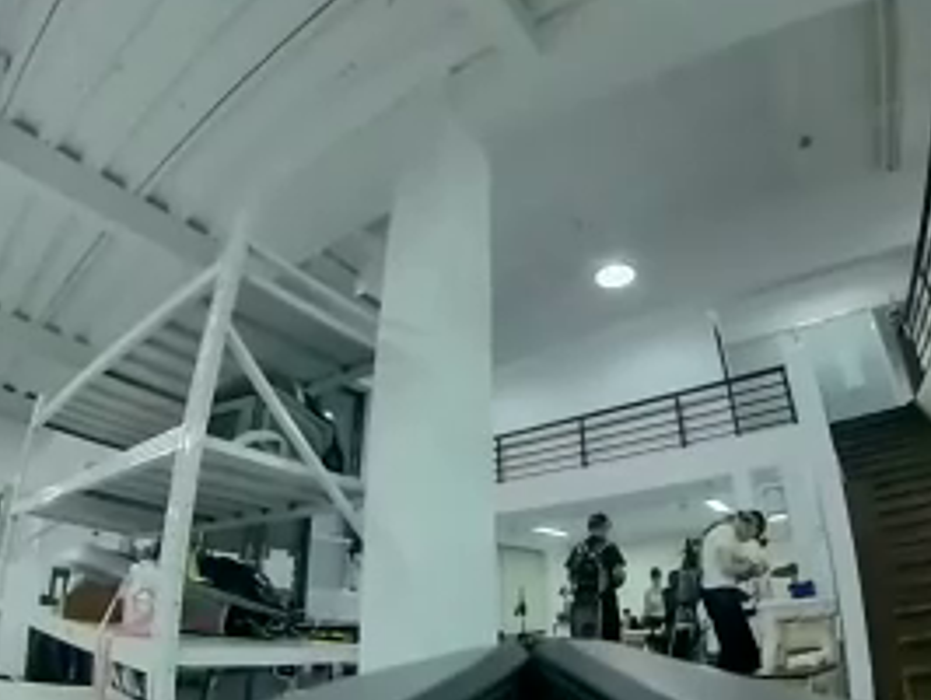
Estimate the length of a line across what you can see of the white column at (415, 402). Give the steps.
True span ≈ 30.9 cm
Edge pixels: (369, 402), (491, 402)
Span in the image = 491 − 369 = 122 px
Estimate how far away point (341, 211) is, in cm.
199.9
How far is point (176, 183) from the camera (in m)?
2.083
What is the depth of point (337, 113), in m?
1.853
